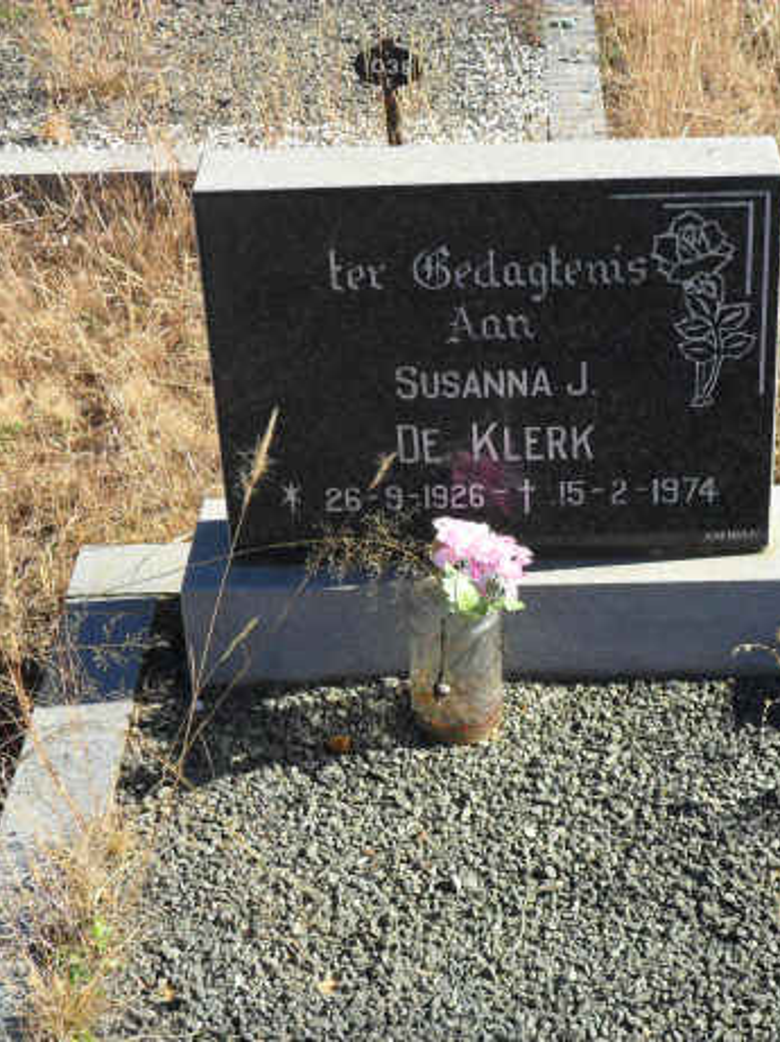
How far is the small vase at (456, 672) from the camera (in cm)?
229.9
